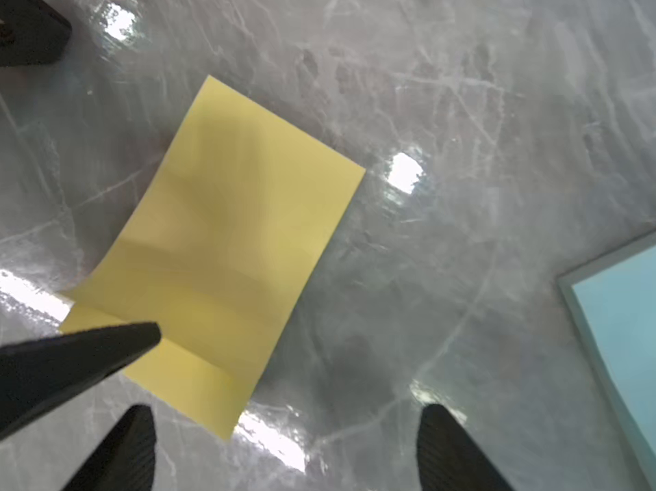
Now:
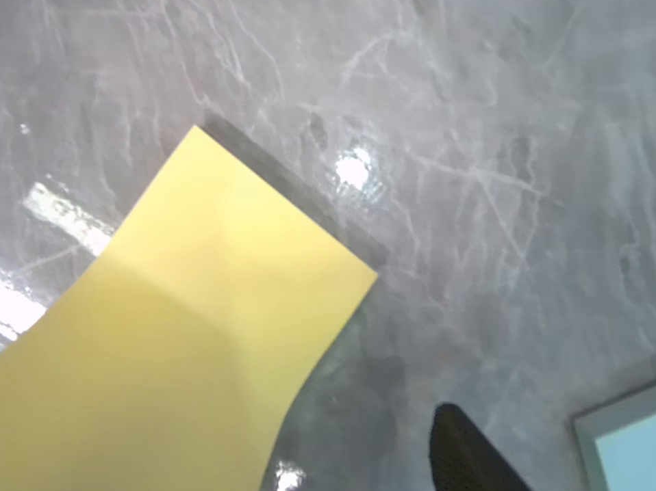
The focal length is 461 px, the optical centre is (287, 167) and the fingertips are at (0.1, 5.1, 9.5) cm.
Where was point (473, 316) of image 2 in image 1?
[457, 198]
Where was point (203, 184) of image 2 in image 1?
[222, 111]
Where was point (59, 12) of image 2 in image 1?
[107, 2]
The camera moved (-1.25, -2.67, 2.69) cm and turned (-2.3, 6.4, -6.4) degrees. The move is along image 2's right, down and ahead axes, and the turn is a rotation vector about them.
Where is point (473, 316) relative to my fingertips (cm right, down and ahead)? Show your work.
In image 1: (457, 198)
Lens distortion: small
Corrected for the turn = (457, 198) rotated by (2.3, -6.4, 6.4) degrees = (397, 194)
Parallax in y = 194 - 316 = -122 px
Pixels from centre = 194 - 167 = 27 px
Depth = (focal length × move down - pixels from centre × move ahead) / parallax = (461 × (-2.67) - 27 × 2.69) / (-122) = (-1230.87 - 72.63) / (-122) = -1303.5 / (-122) = 10.7 cm
Right of the camera ≈ 4.3 cm
Down from the camera ≈ 3.2 cm
From the fingertips = (right, down, depth) - fingertips = (4.3, 3.2, 10.7) - (0.1, 5.1, 9.5) = (4.2, -1.9, 1.2) cm
Between the fingers? no
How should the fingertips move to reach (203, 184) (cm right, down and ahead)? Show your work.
In image 1: (222, 111)
Lens distortion: small
Corrected for the turn = (222, 111) rotated by (2.3, -6.4, 6.4) degrees = (176, 81)
Parallax in y = 81 - 184 = -103 px
Pixels from centre = 81 - 167 = -86 px
Depth = (focal length × move down - pixels from centre × move ahead) / parallax = (461 × (-2.67) - (-86) × 2.69) / (-103) = (-1230.87 - (-231.34)) / (-103) = -999.53 / (-103) = 9.7 cm
Right of the camera = (x - centre x) × depth / focal length = (203 - 287) × 9.7 / 461 = -1.8 cm
Down from the camera = (y - centre y) × depth / focal length = (184 - 167) × 9.7 / 461 = 0.4 cm
From the fingertips = (right, down, depth) - fingertips = (-1.8, 0.4, 9.7) - (0.1, 5.1, 9.5) = (-1.9, -4.7, 0.2) cm
Between the fingers? no
